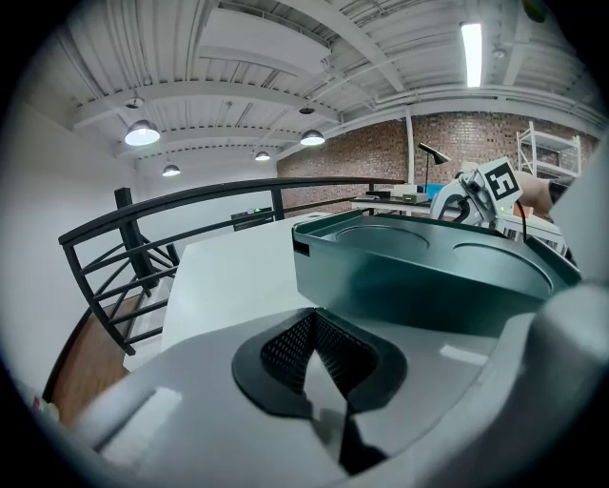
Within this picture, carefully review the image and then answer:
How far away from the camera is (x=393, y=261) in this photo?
0.309 ft

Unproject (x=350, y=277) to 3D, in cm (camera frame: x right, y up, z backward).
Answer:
(4.1, -3.2, -12.7)

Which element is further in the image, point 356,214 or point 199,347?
point 356,214

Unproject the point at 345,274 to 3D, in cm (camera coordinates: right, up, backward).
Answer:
(3.7, -2.9, -13.0)

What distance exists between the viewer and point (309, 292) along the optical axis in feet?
0.61

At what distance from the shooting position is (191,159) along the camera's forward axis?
123.95 inches

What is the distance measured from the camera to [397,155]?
2.16m

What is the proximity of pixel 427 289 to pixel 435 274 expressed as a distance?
1.2 centimetres

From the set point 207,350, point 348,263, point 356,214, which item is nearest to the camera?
point 207,350

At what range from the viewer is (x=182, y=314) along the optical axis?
0.552ft

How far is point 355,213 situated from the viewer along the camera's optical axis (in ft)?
0.95

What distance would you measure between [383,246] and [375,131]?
3.40m

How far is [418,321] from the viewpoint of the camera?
0.08 meters

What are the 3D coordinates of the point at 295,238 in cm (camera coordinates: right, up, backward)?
(-1.3, 0.6, -17.5)

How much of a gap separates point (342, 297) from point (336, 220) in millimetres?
135

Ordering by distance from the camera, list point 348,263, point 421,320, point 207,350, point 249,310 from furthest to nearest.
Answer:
point 249,310 > point 348,263 > point 421,320 > point 207,350

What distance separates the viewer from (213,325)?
0.15 metres

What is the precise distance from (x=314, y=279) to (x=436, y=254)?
13.2 cm

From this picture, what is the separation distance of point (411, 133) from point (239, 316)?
10.526 feet

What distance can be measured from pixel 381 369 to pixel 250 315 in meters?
0.18

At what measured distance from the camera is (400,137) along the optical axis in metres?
2.02

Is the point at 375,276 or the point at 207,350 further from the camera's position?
the point at 375,276
